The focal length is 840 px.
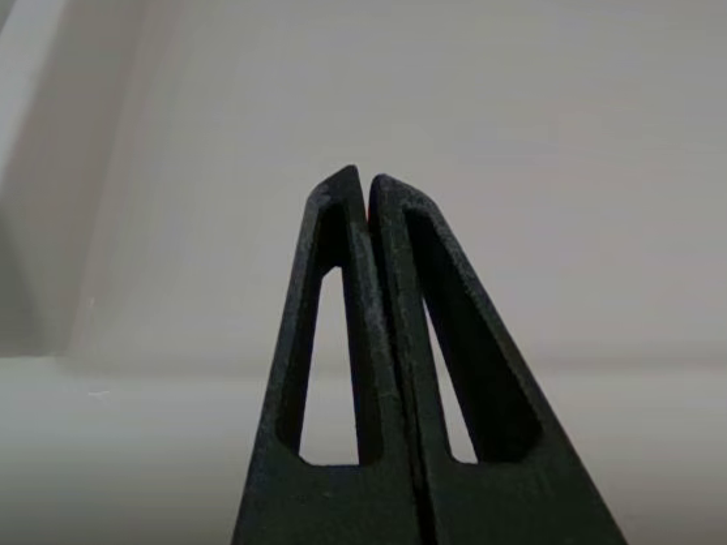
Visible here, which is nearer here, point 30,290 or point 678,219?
point 30,290

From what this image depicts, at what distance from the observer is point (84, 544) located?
0.21 m

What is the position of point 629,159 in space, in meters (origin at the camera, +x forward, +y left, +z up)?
(0.303, -0.094, 0.040)

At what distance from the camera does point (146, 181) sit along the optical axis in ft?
0.92

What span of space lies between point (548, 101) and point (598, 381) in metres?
0.14

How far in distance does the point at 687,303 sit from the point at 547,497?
199 mm

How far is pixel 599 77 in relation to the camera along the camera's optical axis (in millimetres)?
339

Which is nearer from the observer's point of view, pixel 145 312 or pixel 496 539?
pixel 496 539

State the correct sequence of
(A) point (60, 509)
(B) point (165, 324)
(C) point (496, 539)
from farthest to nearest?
(B) point (165, 324) → (A) point (60, 509) → (C) point (496, 539)

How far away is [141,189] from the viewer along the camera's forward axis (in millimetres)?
277

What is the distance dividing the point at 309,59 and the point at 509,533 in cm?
28.4

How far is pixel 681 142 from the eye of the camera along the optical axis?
0.31 metres

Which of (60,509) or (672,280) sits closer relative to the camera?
(60,509)

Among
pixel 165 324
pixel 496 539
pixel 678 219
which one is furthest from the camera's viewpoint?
pixel 678 219

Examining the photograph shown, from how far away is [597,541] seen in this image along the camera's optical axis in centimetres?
7.5

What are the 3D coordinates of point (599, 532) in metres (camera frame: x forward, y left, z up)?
(0.076, -0.021, -0.023)

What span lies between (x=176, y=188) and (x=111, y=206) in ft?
0.07

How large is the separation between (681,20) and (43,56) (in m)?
0.28

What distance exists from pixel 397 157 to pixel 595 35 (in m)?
0.12

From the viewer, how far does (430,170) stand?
0.29m

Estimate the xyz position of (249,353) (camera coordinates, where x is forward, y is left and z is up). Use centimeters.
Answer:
(23.4, 3.2, -2.3)

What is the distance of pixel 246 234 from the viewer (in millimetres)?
267

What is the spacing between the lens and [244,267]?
0.844 feet
